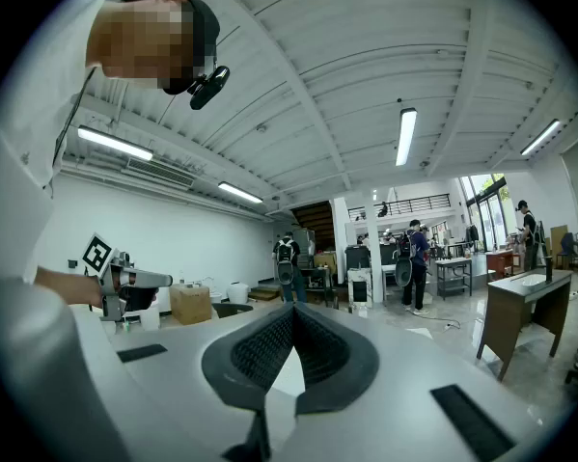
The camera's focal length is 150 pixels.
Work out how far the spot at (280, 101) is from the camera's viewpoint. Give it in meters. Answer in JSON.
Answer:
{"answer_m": 1.30}
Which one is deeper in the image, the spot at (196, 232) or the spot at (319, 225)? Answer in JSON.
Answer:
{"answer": "spot at (319, 225)"}
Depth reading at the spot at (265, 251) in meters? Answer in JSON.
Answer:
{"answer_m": 4.94}
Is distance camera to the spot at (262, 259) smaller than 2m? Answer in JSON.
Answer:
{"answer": false}
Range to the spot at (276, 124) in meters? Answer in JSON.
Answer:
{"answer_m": 1.64}
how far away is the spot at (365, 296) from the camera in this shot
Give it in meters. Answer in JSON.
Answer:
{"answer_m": 2.39}
